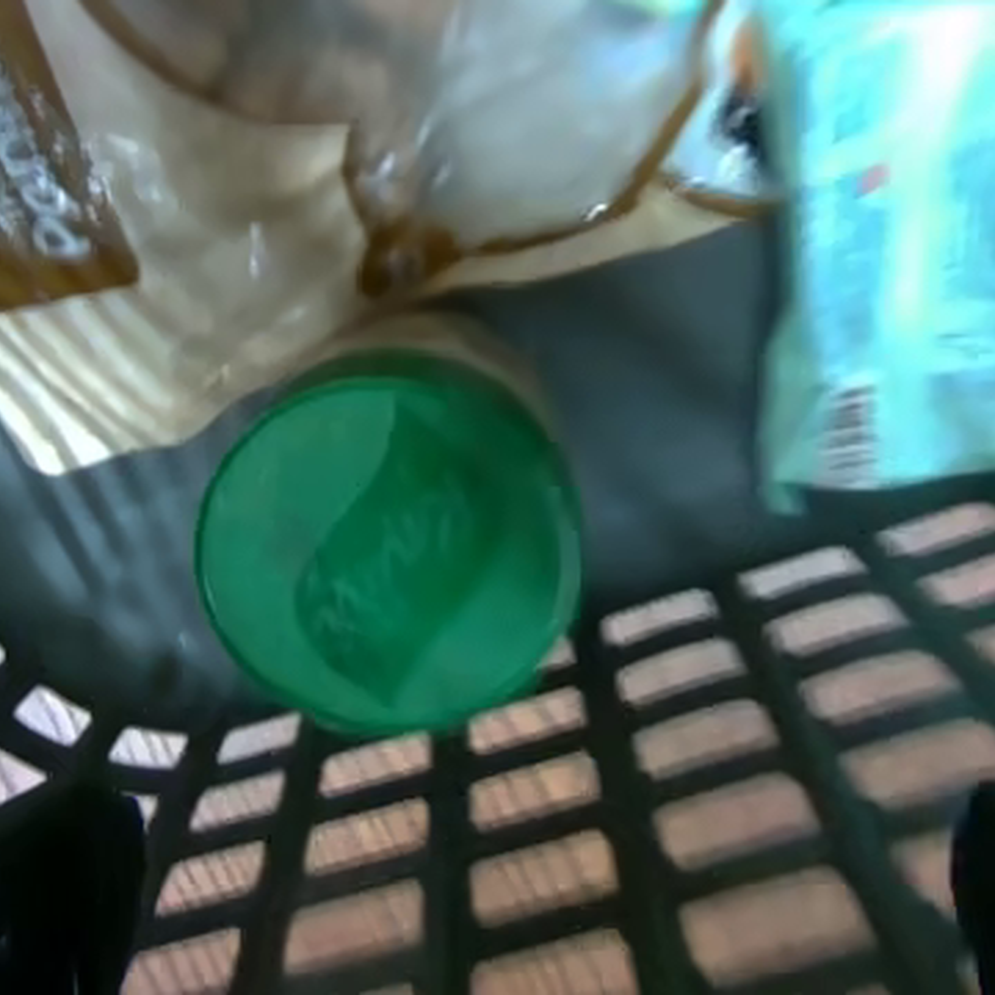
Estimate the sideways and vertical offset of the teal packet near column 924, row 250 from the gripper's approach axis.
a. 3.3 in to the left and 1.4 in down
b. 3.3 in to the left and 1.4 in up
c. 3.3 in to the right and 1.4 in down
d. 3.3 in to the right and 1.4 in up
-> d.
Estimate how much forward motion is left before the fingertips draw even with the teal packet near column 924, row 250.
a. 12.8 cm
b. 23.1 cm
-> a.
